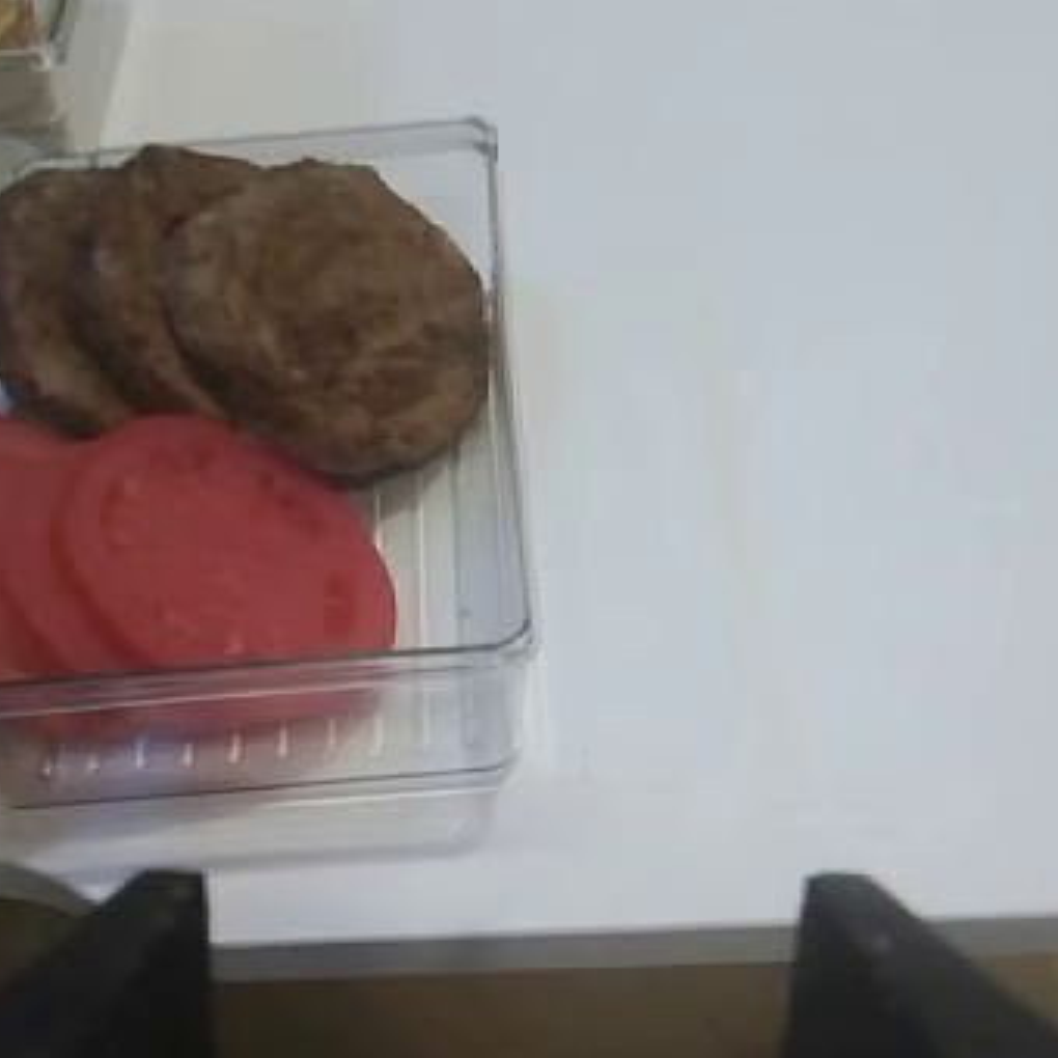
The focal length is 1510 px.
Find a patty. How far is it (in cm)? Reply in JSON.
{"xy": [328, 312], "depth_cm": 39.0}
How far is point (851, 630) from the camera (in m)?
0.368
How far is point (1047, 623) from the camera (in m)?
0.366
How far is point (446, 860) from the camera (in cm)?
33.5
